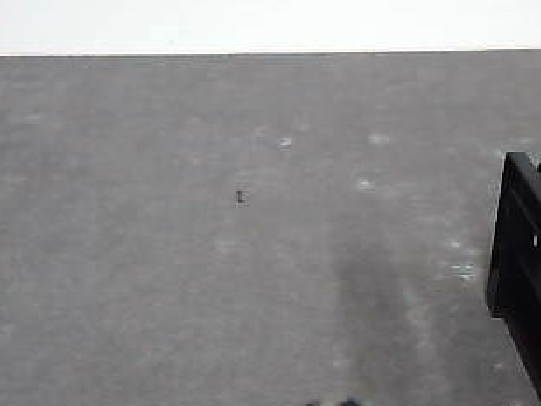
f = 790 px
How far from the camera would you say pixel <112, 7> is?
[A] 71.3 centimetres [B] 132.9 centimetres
[A]
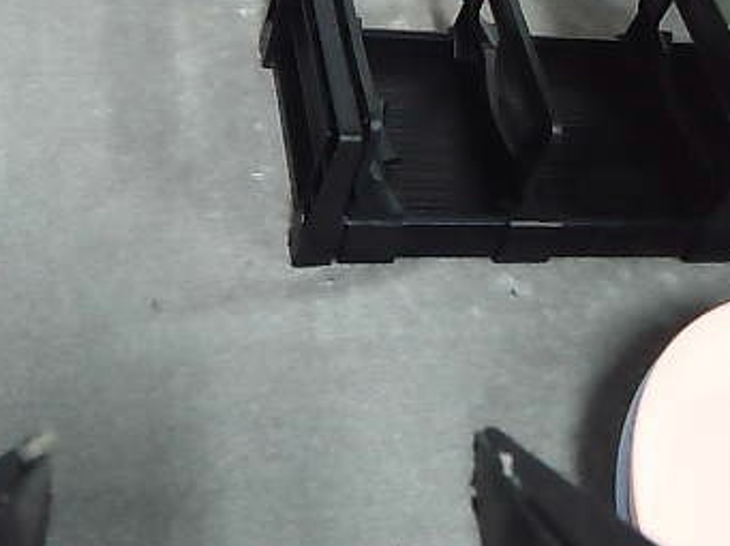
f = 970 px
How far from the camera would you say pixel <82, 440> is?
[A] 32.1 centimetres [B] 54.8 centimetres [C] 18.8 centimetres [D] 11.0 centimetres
[A]
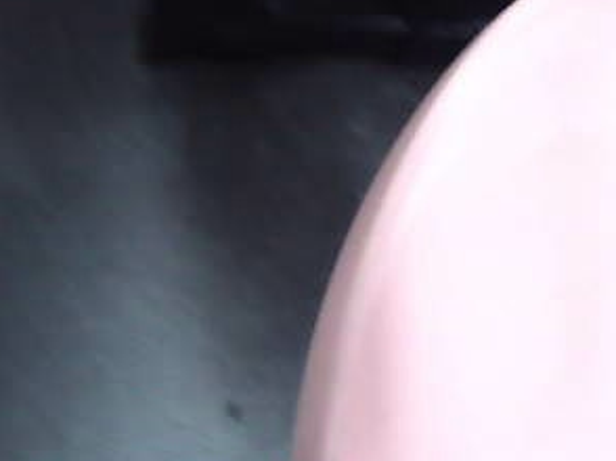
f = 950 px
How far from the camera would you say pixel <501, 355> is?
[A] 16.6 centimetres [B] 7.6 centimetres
[A]
